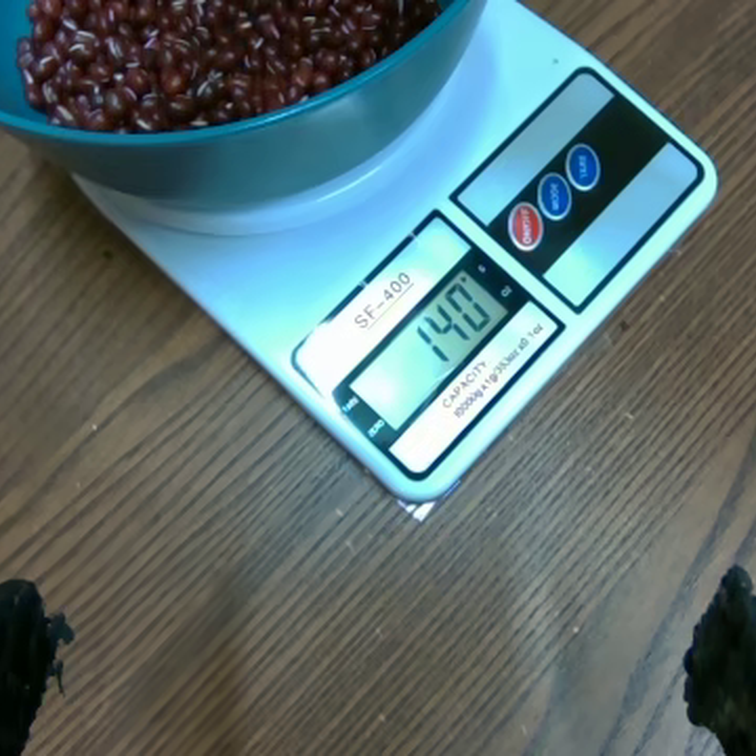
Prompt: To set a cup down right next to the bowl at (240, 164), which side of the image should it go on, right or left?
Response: Left.

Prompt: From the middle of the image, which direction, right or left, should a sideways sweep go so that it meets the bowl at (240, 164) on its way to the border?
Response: Left.

